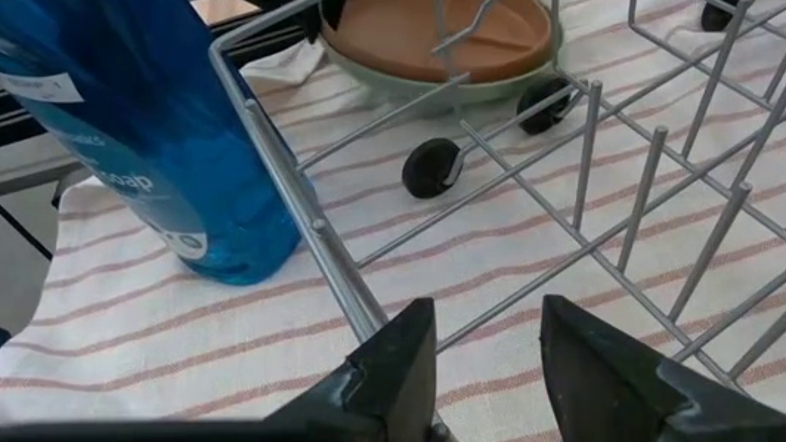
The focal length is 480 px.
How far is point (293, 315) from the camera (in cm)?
29.7
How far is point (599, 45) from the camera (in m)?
0.393
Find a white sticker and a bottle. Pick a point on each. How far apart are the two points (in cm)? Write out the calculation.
White sticker: pixel (40, 87), depth ≈ 20.2 cm
Bottle: pixel (93, 42), depth ≈ 19.7 cm
Offset in the image plane ≈ 3.2 cm
Depth offset = 20.2 - 19.7 = 0.5 cm
Straight-line distance = √(offset in the image plane² + depth offset²) = √(3.2² + 0.5²) = 3.2 cm
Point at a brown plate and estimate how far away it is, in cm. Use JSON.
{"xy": [384, 37], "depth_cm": 34.9}
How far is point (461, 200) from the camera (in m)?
0.321
